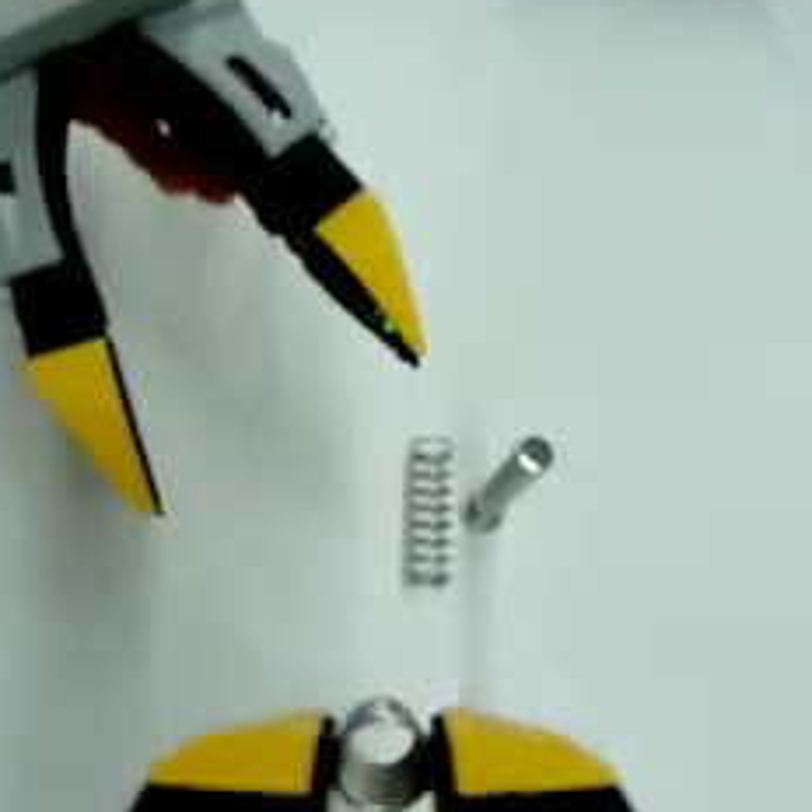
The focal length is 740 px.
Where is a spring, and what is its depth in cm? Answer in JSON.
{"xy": [432, 491], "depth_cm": 26.1}
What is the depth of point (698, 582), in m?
0.260
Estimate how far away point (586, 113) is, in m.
0.379
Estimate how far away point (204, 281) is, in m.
0.291
